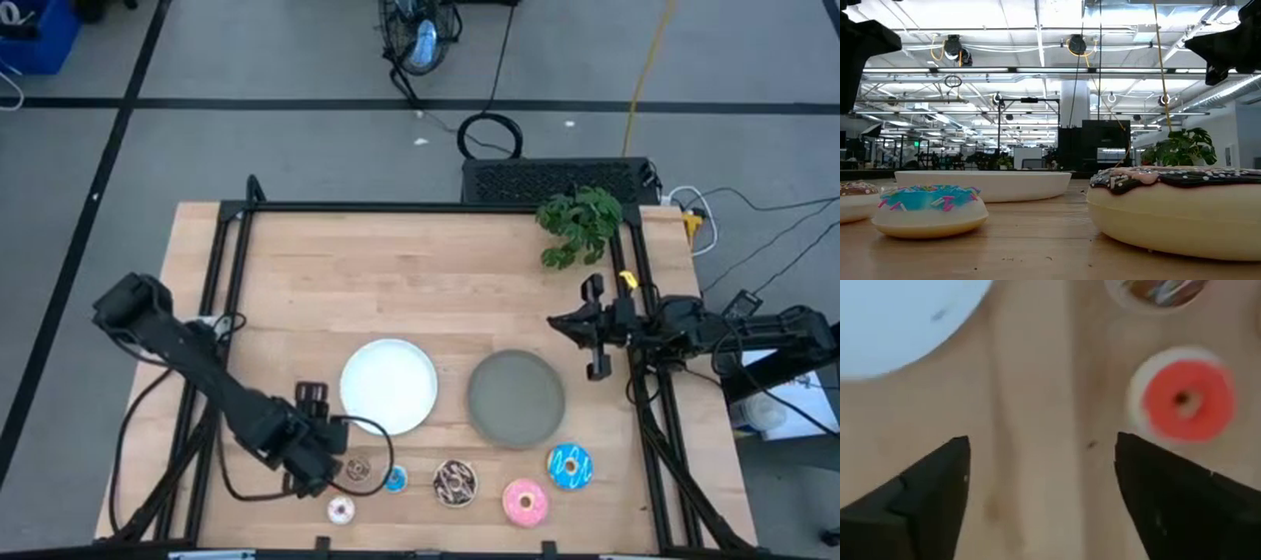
**Question:** Please check if the fingers are aligned to the red donut seen at x=1181, y=395 within 1.3 in.
**Answer:** No.

**Question:** Estimate the camera's range to the red donut seen at x=1181, y=395. Measure in inches. Round it.
**Answer:** 6 in.

